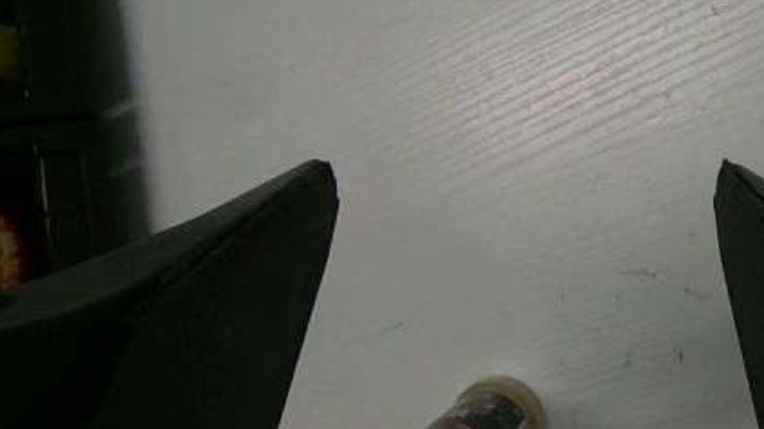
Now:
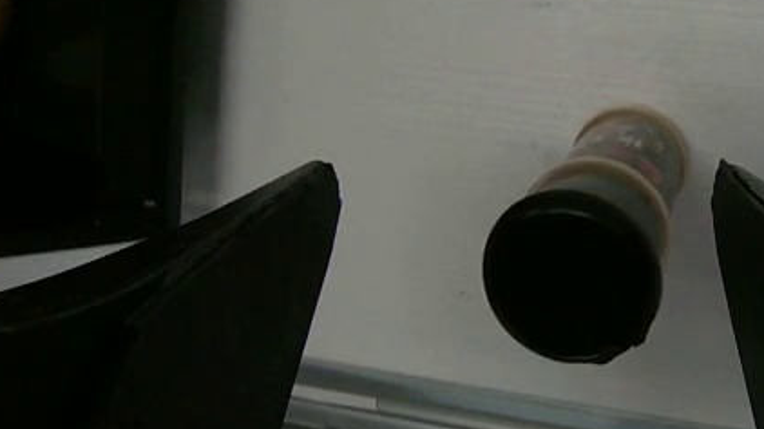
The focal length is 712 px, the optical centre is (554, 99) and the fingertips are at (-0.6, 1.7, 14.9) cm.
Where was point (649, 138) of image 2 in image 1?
[480, 404]
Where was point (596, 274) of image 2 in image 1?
out of view
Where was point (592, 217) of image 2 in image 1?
out of view
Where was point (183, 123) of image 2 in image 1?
out of view
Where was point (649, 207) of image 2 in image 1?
out of view
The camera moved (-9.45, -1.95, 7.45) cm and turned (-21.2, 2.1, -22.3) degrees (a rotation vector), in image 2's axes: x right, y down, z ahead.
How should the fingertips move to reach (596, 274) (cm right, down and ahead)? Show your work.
Same point in image 1: out of view, so can't triangulate
Estimated depth ≈ 15.2 cm
Right of the camera = (x - centre x) * depth / focal length = (596 - 554) * 15.2 / 712 = 0.9 cm
Down from the camera = (y - centre y) * depth / focal length = (274 - 99) * 15.2 / 712 = 3.7 cm
Offset = (right, down, depth) - fingertips = (0.9, 3.7, 15.2) - (-0.6, 1.7, 14.9) = (1.5, 2.0, 0.3) cm
Would closing now pinch that exact spot? maybe
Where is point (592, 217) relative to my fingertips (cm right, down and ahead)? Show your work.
Same point in image 1: out of view, so can't triangulate
Estimated depth ≈ 15.1 cm
Right of the camera = (x - centre x) * depth / focal length = (592 - 554) * 15.1 / 712 = 0.8 cm
Down from the camera = (y - centre y) * depth / focal length = (217 - 99) * 15.1 / 712 = 2.5 cm
Offset = (right, down, depth) - fingertips = (0.8, 2.5, 15.1) - (-0.6, 1.7, 14.9) = (1.4, 0.8, 0.2) cm
Would closing now pinch that exact spot? yes
